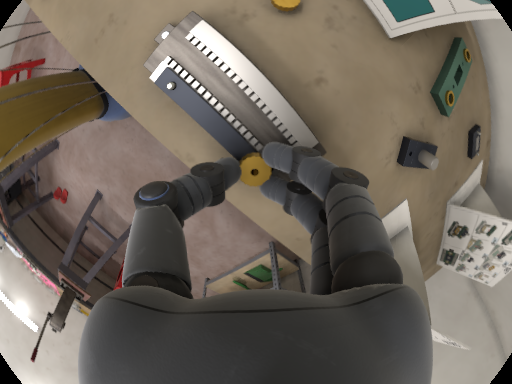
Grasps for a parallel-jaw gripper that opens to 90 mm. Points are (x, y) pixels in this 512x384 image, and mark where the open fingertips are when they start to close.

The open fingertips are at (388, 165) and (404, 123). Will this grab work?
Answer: No

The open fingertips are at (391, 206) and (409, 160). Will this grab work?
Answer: No

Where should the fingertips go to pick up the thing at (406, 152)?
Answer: [[414, 174], [426, 135]]

